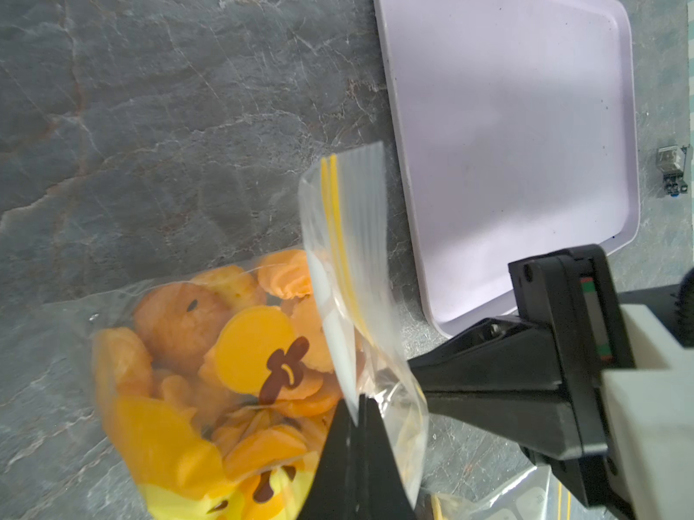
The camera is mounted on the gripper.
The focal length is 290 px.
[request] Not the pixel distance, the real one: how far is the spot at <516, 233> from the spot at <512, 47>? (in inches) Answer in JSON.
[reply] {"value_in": 6.2}
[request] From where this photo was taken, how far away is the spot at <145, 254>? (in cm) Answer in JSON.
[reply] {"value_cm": 14.1}
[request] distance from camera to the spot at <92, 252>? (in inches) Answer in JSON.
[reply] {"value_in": 5.2}
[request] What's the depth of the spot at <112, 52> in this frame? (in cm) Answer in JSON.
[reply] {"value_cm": 13.1}
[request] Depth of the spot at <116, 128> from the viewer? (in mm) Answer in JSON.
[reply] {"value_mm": 133}
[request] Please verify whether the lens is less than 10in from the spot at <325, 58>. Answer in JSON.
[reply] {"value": true}
